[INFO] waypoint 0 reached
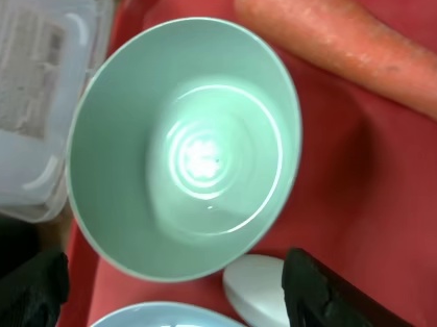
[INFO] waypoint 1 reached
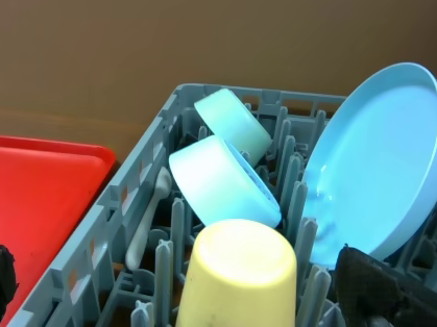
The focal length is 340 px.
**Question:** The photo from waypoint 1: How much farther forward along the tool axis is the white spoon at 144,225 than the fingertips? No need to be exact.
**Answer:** 20 cm

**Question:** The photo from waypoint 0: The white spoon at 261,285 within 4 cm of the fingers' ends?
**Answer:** No

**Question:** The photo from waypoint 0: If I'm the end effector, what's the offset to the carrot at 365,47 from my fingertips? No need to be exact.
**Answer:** Right by 8 cm; up by 5 cm; forward by 7 cm

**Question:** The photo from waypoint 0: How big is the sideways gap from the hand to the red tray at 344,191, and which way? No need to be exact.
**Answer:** Right by 8 cm

